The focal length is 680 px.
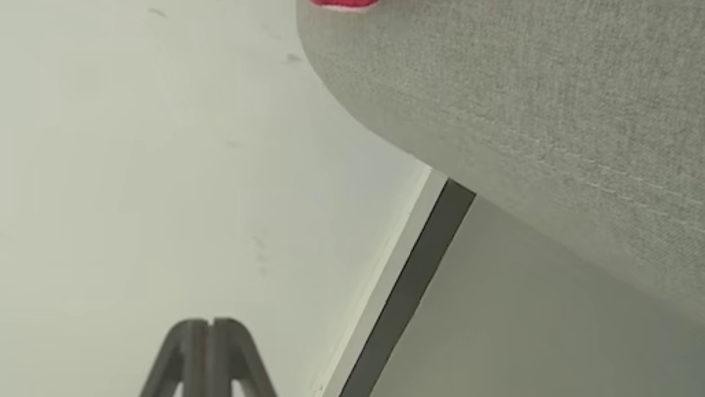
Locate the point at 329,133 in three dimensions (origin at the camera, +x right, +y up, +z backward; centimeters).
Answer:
(-2.4, 6.1, -67.5)

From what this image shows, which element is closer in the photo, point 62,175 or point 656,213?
point 656,213

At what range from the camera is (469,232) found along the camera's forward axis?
2.434ft

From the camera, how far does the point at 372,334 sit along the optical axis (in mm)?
772

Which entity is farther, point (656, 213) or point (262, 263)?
point (262, 263)

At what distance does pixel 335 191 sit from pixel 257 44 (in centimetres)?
16.5

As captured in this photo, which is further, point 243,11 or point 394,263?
point 394,263

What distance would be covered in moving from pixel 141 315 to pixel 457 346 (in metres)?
0.34

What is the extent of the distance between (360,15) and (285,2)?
10.65 inches

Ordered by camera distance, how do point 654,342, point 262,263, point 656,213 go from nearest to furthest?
point 656,213 → point 654,342 → point 262,263

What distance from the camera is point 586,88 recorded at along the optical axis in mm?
230

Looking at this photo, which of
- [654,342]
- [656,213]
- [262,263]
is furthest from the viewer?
[262,263]

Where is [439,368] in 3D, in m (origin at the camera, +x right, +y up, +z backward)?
(0.096, -0.186, -0.736)

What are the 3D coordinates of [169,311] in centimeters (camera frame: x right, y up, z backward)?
(-19.0, -11.5, -67.5)

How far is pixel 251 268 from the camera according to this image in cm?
69.4

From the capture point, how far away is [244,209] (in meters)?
0.67

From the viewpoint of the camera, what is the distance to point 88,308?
0.64 meters

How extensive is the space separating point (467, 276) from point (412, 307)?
7.7 centimetres

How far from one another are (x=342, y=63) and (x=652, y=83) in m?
0.23

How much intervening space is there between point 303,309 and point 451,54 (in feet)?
1.58

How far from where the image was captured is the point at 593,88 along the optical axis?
0.742ft

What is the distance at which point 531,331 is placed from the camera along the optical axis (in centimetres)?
65.0

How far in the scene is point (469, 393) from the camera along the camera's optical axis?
689 millimetres
